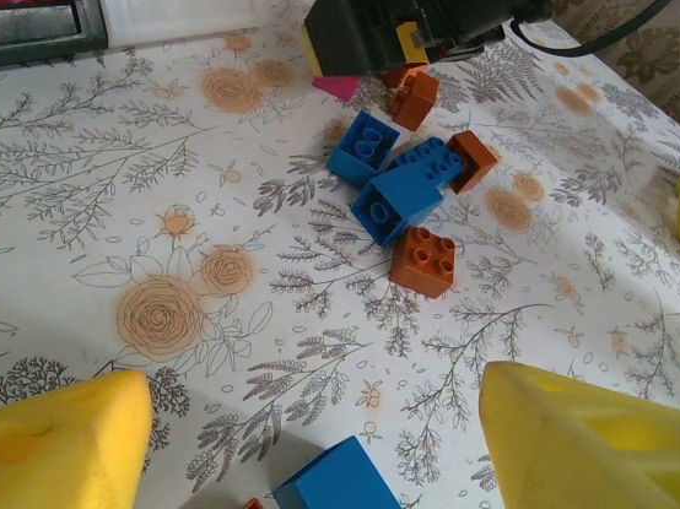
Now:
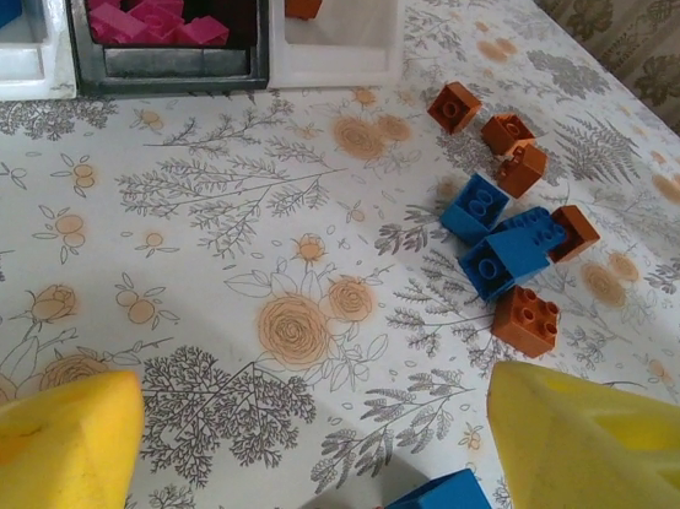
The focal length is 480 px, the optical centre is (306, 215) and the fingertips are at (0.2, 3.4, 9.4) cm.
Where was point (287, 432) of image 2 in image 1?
[156, 431]
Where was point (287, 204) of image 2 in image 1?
[148, 175]
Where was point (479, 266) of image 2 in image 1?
[371, 211]
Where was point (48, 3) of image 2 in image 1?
out of view
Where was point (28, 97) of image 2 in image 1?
out of view
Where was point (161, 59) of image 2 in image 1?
out of view
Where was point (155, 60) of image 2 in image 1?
out of view
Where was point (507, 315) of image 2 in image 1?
[402, 259]
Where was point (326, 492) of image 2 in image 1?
[205, 488]
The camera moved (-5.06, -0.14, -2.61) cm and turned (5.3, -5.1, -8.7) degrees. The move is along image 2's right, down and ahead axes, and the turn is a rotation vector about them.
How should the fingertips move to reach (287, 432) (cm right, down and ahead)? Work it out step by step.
Same point in image 1: (156, 431)
Lens distortion: small
With the camera's turn undone = (156, 431) rotated by (-5.3, 5.1, 8.7) degrees = (162, 457)
Disparity in x = 162 - 287 = -125 px
Pixels from centre = 162 - 306 = -144 px
Depth = (focal length · move right - pixels from centre · move ahead) / disparity = (480 · (-5.06) - (-144) · (-2.61)) / (-125) = (-2428.8 - 375.84) / (-125) = -2804.64 / (-125) = 22.4 cm
Right of the camera = (x - centre x) · depth / focal length = (287 - 306) · 22.4 / 480 = -0.9 cm
Down from the camera = (y - centre y) · depth / focal length = (432 - 215) · 22.4 / 480 = 10.1 cm
From the fingertips = (right, down, depth) - fingertips = (-0.9, 10.1, 22.4) - (0.2, 3.4, 9.4) = (-1.1, 6.7, 13.0) cm
Between the fingers? no
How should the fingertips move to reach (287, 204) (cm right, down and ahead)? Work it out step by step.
Same point in image 1: (148, 175)
Lens distortion: small
With the camera's turn undone = (148, 175) rotated by (-5.3, 5.1, 8.7) degrees = (199, 200)
Disparity in x = 199 - 287 = -88 px
Pixels from centre = 199 - 306 = -107 px
Depth = (focal length · move right - pixels from centre · move ahead) / disparity = (480 · (-5.06) - (-107) · (-2.61)) / (-88) = (-2428.8 - 279.27) / (-88) = -2708.07 / (-88) = 30.8 cm
Right of the camera = (x - centre x) · depth / focal length = (287 - 306) · 30.8 / 480 = -1.2 cm
Down from the camera = (y - centre y) · depth / focal length = (204 - 215) · 30.8 / 480 = -0.7 cm
From the fingertips = (right, down, depth) - fingertips = (-1.2, -0.7, 30.8) - (0.2, 3.4, 9.4) = (-1.4, -4.1, 21.4) cm
Between the fingers? no
